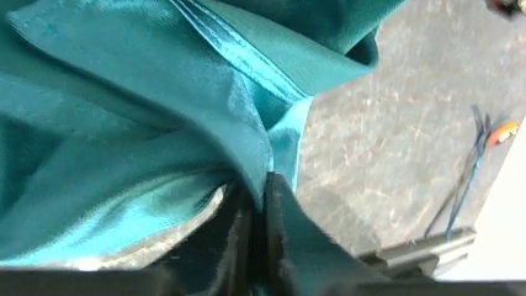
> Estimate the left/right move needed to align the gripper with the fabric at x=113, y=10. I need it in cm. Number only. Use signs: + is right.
-4.5
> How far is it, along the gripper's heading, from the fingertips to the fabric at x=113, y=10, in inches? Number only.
1.6
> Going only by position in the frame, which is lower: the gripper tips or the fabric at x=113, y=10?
the gripper tips
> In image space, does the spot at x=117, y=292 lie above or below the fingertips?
below
